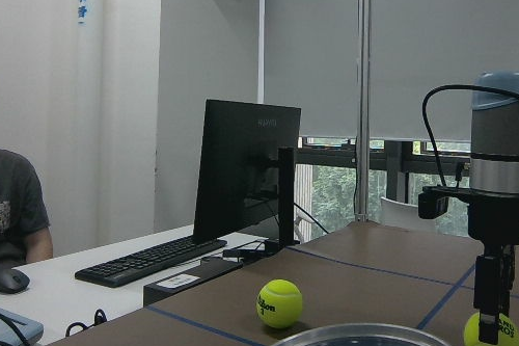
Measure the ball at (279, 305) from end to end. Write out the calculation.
Actual size ≈ 6.7 cm
Edge pixels: (279, 280), (279, 328)
Size in pixels = 328 - 280 = 48 px
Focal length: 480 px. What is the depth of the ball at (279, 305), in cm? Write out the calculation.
Distance = focal length · actual size / size in pixels = 480 · 6.7 / 48 = 67.0 cm
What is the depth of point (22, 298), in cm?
105.7
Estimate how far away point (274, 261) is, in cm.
103.4
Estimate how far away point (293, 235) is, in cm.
126.9
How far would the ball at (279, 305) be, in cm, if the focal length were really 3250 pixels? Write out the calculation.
Distance = focal length · actual size / size in pixels = 3250 · 6.7 / 48 = 453.6 cm
